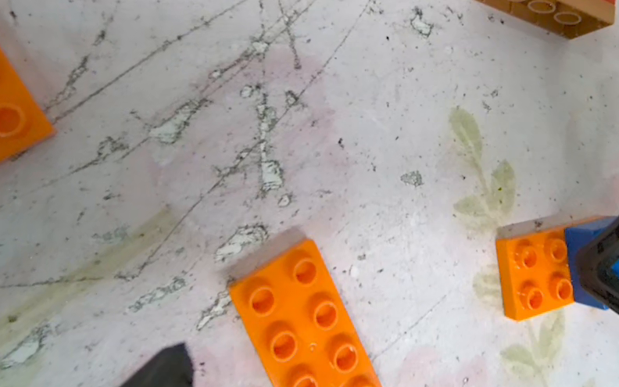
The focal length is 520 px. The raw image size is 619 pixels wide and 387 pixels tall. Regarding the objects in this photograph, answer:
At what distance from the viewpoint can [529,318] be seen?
9.35 inches

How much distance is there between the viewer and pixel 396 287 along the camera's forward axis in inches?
8.78

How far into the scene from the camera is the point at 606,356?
247mm

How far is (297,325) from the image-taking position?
204 mm

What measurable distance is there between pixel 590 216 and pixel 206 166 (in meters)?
0.179

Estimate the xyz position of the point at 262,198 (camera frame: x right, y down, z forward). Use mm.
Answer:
(-15, 0, 211)

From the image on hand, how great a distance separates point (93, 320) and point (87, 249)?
0.021 meters

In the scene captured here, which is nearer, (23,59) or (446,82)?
(23,59)

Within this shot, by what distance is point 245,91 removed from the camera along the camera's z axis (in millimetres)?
208

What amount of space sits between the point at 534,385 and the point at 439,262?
0.071 m

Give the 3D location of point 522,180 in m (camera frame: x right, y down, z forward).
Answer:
(0.099, -0.004, 0.236)

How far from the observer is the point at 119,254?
0.659 ft

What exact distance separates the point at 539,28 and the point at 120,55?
0.183 meters

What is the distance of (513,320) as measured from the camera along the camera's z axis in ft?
0.770

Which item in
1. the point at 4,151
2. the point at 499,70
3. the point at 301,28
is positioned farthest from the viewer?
the point at 499,70

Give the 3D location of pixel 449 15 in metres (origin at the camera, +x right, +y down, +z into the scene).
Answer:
(0.063, -0.076, 0.227)

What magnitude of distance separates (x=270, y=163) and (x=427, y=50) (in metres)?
0.081

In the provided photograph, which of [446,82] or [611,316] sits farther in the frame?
[611,316]

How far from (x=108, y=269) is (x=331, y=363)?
0.260ft

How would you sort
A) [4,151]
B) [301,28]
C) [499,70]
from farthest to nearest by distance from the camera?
[499,70] > [301,28] > [4,151]

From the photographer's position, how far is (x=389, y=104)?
22.0 centimetres

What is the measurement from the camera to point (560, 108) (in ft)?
0.792
